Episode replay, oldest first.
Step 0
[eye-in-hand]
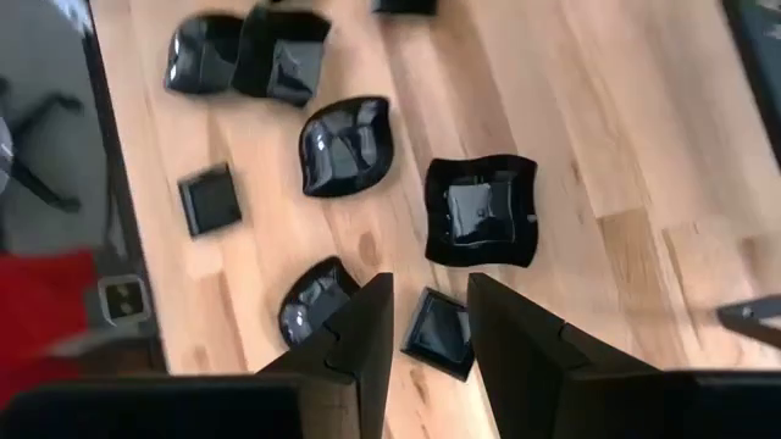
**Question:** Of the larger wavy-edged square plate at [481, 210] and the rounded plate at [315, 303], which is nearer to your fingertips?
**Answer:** The larger wavy-edged square plate

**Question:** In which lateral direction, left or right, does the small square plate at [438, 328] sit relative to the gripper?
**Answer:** Right

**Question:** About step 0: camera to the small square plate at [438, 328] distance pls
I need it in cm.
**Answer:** 35.2 cm

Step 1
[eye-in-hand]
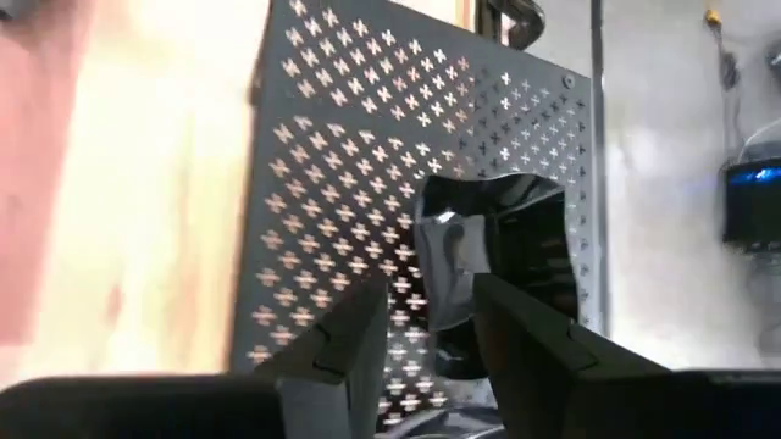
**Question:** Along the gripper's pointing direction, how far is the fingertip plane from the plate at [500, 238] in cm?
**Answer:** 10.3 cm

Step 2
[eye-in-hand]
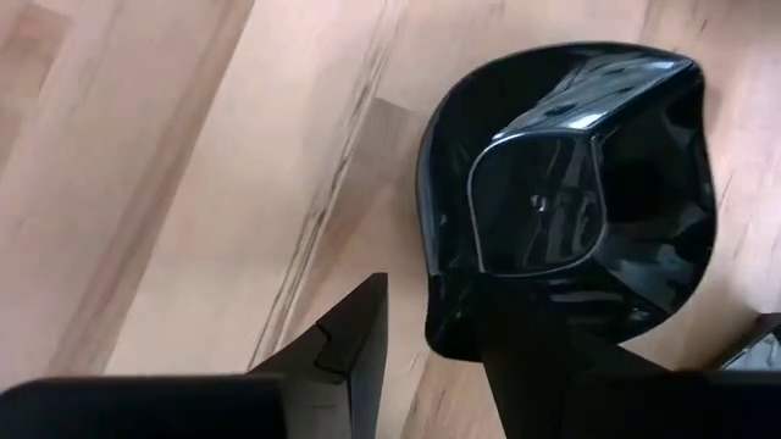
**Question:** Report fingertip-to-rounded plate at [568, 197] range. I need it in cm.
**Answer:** 4.4 cm

